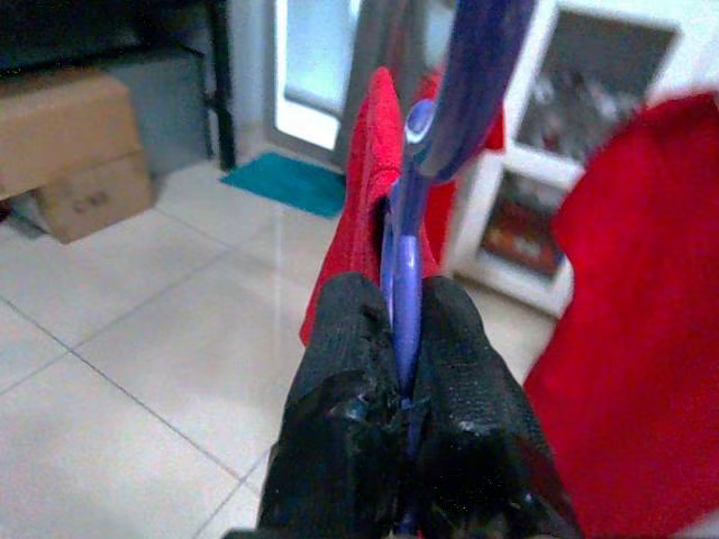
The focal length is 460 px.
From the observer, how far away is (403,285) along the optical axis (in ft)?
0.255

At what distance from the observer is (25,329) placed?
107.4cm

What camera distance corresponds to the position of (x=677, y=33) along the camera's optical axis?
85.5cm

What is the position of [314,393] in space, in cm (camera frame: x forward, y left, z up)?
(6.1, 0.6, -1.8)

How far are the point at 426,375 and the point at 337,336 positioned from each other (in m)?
0.014

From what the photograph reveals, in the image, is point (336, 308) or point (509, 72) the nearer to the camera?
point (509, 72)

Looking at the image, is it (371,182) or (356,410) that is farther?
(371,182)

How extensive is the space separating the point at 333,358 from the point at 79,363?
3.793ft

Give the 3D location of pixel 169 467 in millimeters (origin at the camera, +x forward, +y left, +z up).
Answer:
(857, 360, -396)

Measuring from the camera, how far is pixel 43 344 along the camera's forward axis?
104.4 centimetres

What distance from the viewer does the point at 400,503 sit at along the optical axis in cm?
6.3

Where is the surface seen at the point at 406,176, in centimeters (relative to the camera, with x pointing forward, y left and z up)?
(6.9, -0.7, 1.3)

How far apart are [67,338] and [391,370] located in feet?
4.022

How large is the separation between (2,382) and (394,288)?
1.191m

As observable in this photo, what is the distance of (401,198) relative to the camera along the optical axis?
74 mm

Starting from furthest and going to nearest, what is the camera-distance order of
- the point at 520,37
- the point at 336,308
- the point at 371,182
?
1. the point at 371,182
2. the point at 336,308
3. the point at 520,37

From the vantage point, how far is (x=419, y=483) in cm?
6.1

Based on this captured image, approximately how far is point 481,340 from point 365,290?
0.021 meters

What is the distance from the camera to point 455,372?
0.213ft

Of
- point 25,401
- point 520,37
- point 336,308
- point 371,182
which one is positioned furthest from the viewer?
point 25,401

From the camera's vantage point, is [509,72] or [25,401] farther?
[25,401]

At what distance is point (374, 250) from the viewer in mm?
103
